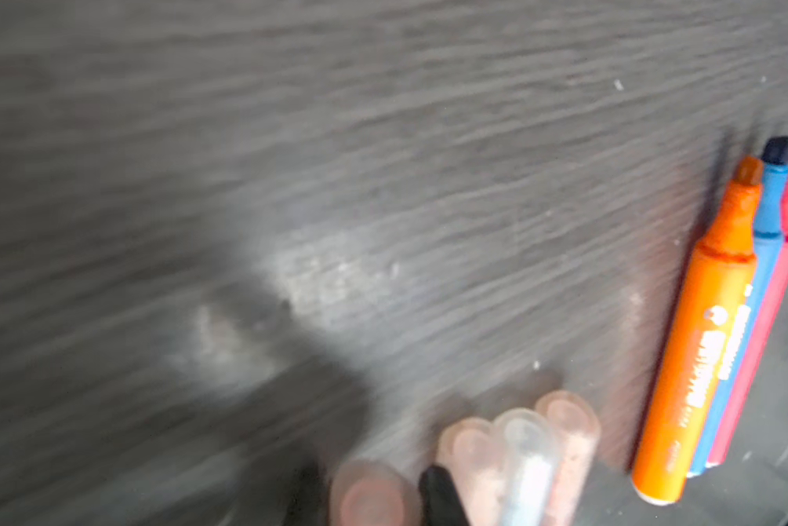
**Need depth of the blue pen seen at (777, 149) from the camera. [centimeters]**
14.2 cm.

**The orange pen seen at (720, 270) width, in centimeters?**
2.0 cm.

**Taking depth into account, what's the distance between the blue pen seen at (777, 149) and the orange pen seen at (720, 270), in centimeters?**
3.4 cm.

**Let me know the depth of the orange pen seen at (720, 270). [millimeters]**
145 mm.

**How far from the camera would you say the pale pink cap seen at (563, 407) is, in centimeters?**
13.1 cm.

